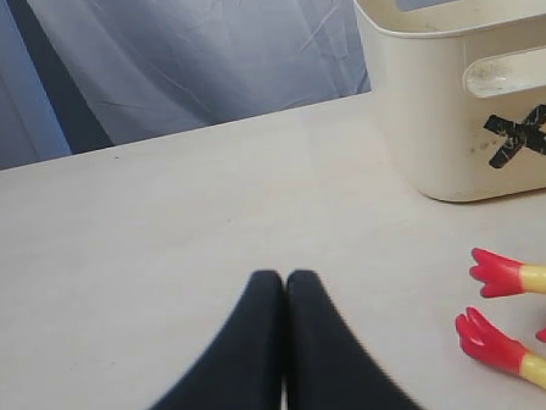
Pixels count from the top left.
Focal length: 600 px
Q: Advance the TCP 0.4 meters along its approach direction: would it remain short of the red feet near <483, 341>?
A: No.
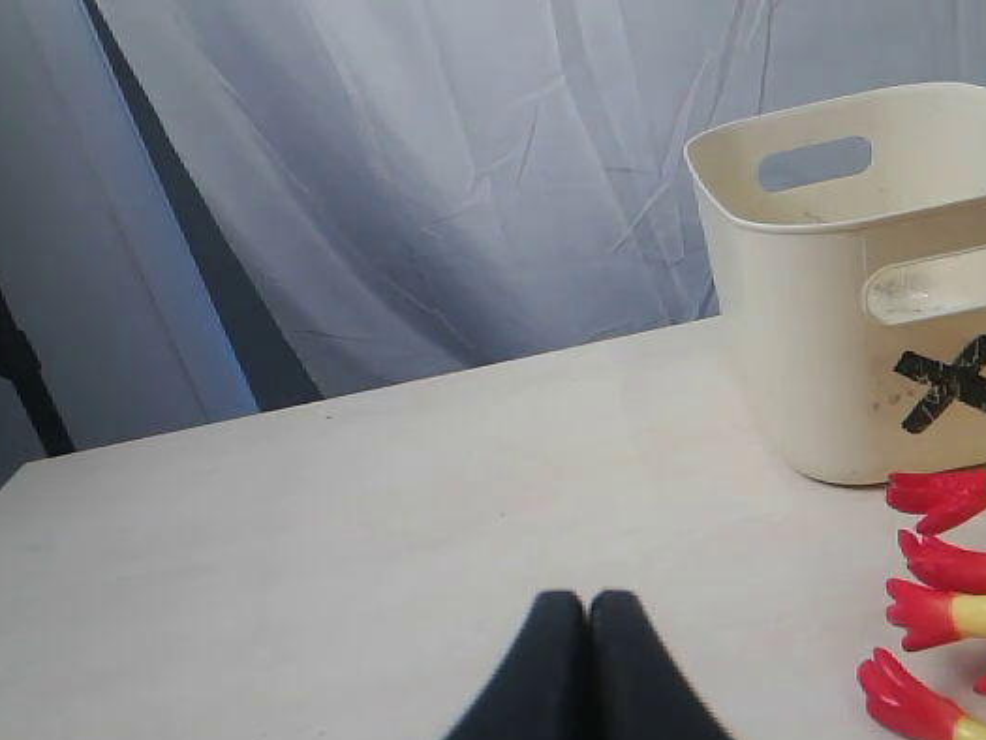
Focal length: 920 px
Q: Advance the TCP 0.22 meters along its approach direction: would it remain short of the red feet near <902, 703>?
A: No.
